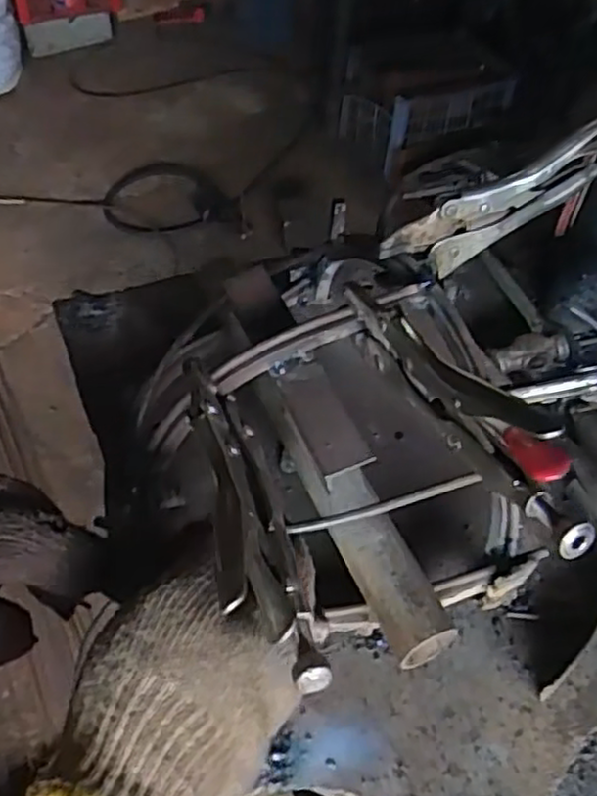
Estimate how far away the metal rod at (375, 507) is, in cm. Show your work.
Edges: (287, 533), (482, 479)
Real size ≈ 9.7 cm
Size in pixels = √((482 - 287)² + (533 - 479)²) = 202 px
Focal length ≈ 710 px
Depth = focal length · real size / size in pixels = 710 · 9.7 / 202 = 34.1 cm
